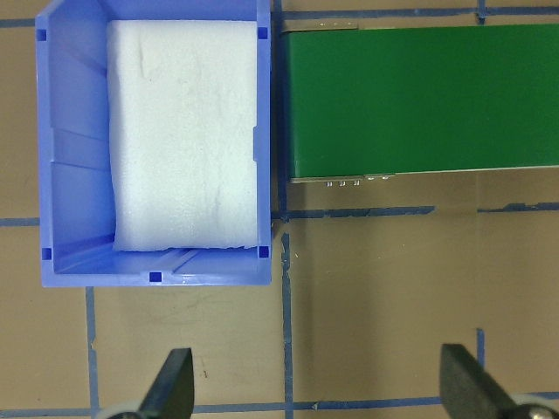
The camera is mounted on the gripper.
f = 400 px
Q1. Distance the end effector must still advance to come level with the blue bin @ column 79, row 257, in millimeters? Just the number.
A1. 231

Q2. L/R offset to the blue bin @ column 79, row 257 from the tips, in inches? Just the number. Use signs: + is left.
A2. 8.3

